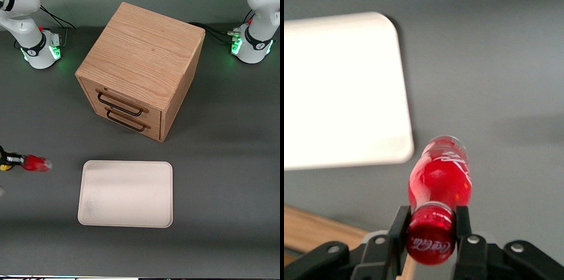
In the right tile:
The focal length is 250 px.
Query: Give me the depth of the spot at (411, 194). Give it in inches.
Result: 7.3
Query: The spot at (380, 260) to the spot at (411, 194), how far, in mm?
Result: 89
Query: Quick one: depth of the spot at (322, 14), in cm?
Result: 43.1
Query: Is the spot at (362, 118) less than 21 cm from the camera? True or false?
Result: False
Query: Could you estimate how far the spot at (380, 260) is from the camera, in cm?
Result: 9.8
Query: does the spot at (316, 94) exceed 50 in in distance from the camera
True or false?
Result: False
